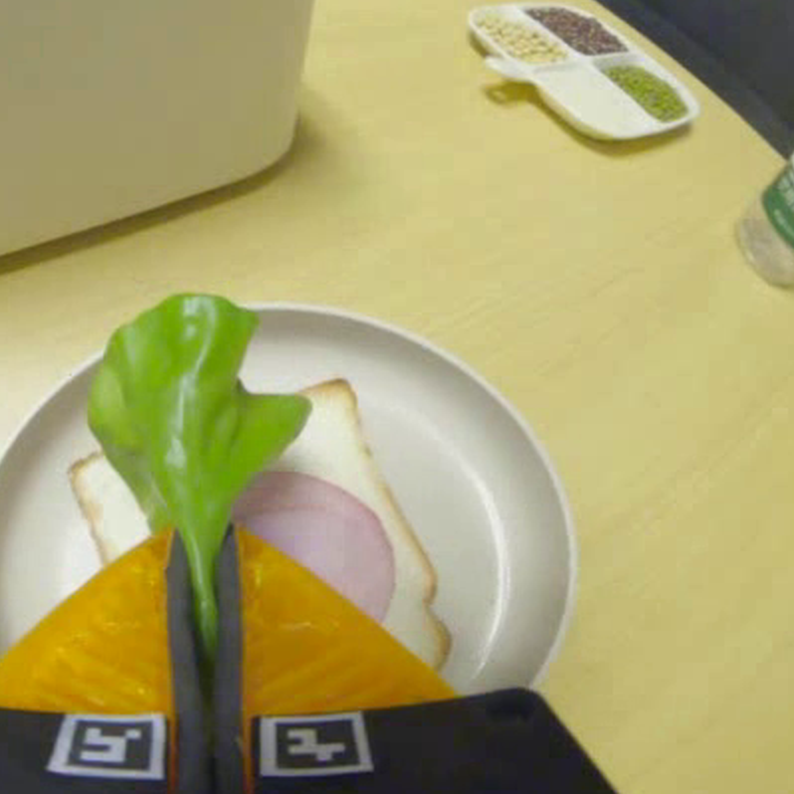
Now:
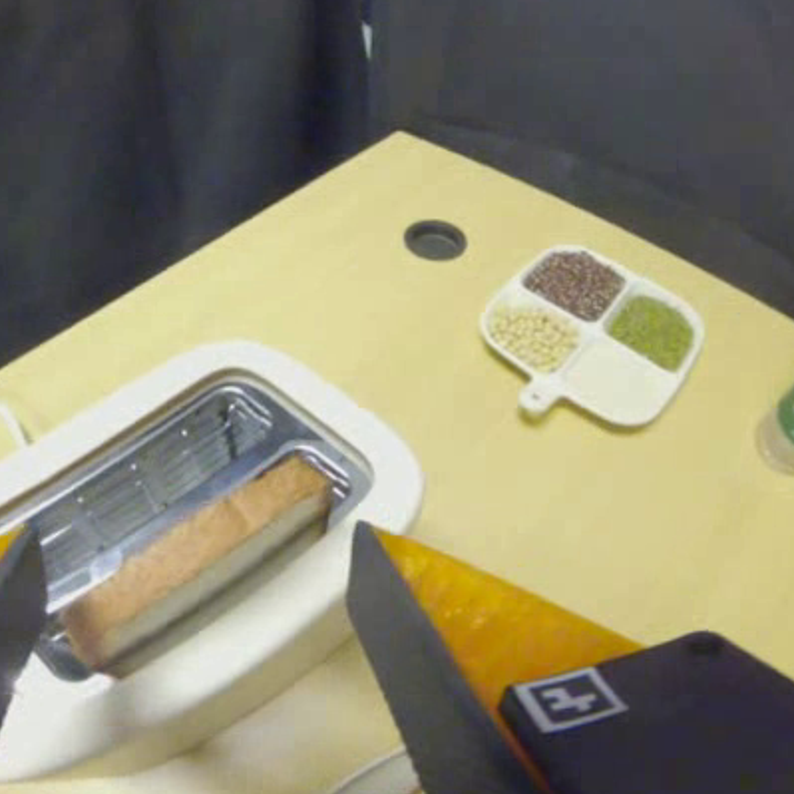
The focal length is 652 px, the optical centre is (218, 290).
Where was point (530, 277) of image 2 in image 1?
[533, 10]
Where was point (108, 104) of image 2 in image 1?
out of view
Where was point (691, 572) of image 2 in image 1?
[636, 294]
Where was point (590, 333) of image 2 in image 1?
[578, 60]
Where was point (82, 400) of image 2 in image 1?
out of view
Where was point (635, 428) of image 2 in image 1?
[605, 144]
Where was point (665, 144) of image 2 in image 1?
out of view
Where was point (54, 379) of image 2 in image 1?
out of view
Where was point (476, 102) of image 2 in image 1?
out of view
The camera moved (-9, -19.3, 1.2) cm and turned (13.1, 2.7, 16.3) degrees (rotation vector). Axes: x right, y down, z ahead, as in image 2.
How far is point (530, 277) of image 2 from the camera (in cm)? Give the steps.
Same point in image 1: (533, 10)
Lens distortion: too large to triangulate
Estimated depth ≈ 48.8 cm
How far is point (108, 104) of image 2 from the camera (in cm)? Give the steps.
Same point in image 1: out of view, so can't triangulate
Estimated depth ≈ 69.6 cm
